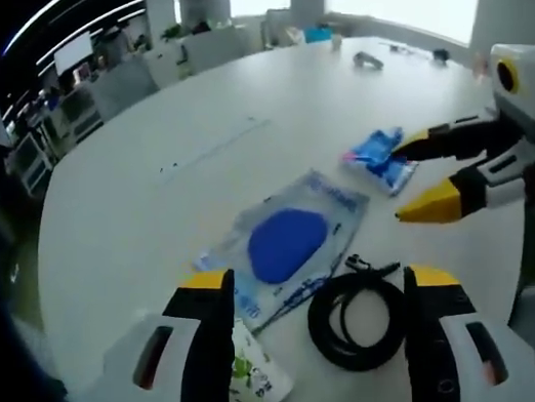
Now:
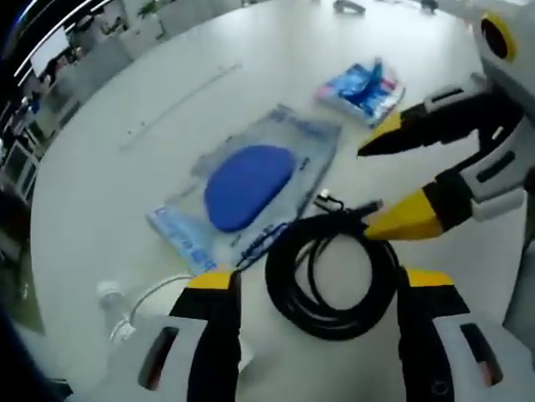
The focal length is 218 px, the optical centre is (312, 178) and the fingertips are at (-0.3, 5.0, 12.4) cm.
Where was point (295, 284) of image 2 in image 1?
[329, 326]
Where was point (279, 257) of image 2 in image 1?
[318, 306]
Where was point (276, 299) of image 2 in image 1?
[314, 338]
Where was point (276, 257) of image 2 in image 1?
[316, 305]
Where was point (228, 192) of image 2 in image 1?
[270, 248]
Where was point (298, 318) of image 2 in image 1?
[331, 354]
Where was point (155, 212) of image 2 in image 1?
[200, 259]
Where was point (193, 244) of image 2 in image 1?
[238, 290]
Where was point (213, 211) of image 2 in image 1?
[256, 264]
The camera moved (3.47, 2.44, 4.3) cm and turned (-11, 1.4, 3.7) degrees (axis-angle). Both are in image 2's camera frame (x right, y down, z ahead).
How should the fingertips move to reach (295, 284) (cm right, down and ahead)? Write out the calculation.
Match in image 1: (329, 326)
Lens distortion: too large to triangulate
Estimated depth ≈ 16.5 cm
Right of the camera ≈ -1.4 cm
Down from the camera ≈ 8.7 cm
Offset = (right, down, depth) - fingertips = (-1.4, 8.7, 16.5) - (-0.3, 5.0, 12.4) = (-1.1, 3.7, 4.1) cm
If I closed now, would that point be between the fingertips? no
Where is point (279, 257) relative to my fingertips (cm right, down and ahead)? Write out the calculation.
Match in image 1: (318, 306)
Lens distortion: too large to triangulate
Estimated depth ≈ 17.3 cm
Right of the camera ≈ -2.8 cm
Down from the camera ≈ 6.7 cm
Offset = (right, down, depth) - fingertips = (-2.8, 6.7, 17.3) - (-0.3, 5.0, 12.4) = (-2.5, 1.7, 4.9) cm
If I closed now, would that point be between the fingertips? no
